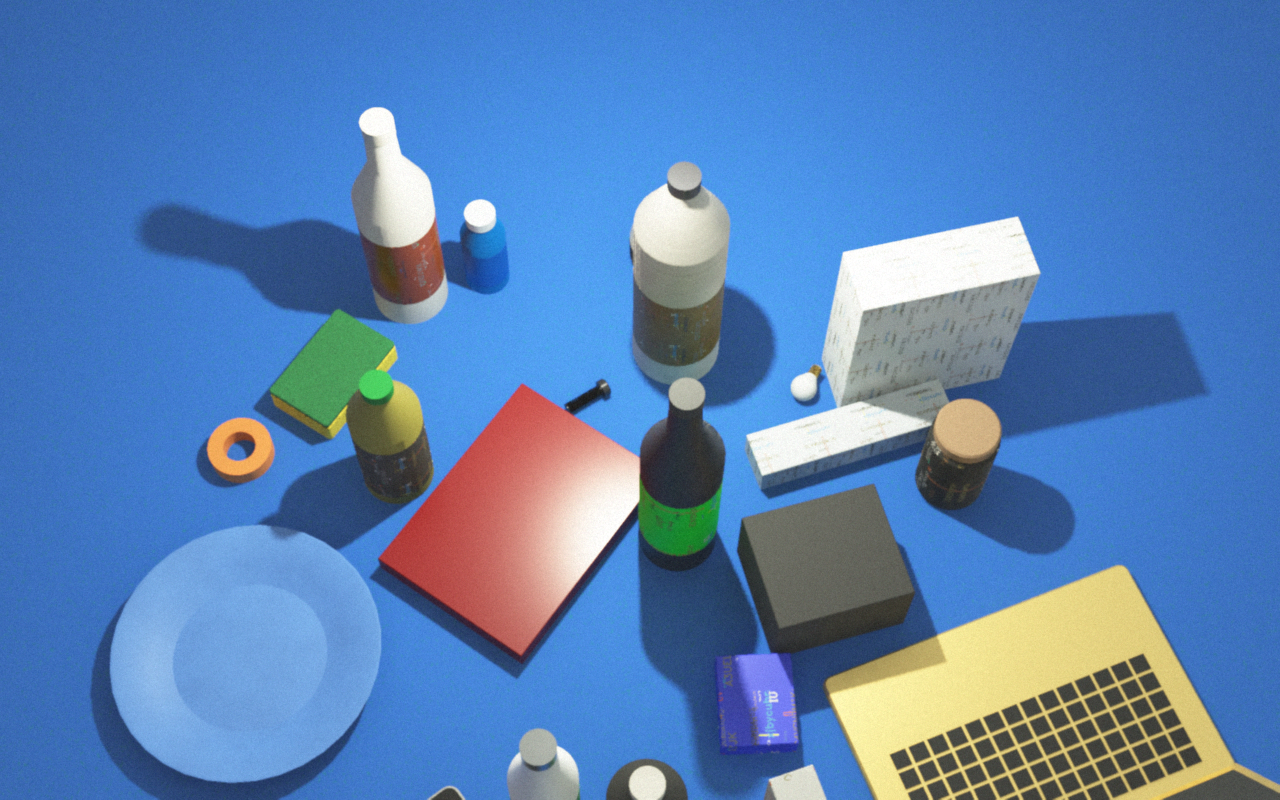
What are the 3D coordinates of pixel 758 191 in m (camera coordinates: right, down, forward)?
(0.127, -0.223, 1.955)

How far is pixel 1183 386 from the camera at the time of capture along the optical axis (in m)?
1.853

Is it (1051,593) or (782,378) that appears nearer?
(1051,593)

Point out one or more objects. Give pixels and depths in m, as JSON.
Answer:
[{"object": "bulb", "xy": [806, 384], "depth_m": 1.821}]

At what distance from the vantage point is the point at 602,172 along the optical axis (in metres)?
1.965

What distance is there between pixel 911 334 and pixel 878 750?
15.25 inches

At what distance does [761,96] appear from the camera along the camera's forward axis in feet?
6.601

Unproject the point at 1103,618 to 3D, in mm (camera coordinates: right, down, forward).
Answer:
(439, 207, 1726)

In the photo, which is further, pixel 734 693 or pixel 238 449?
pixel 238 449

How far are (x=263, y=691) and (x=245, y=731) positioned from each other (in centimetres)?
4.0

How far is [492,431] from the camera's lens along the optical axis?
179.6cm

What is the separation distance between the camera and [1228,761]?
1.664m

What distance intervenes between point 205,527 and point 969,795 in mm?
767

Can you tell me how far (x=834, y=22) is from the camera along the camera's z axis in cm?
205.9

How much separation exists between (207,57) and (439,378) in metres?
0.489

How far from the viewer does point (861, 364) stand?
1750 mm

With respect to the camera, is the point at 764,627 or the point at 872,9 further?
the point at 872,9

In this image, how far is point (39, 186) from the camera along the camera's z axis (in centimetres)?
195.1
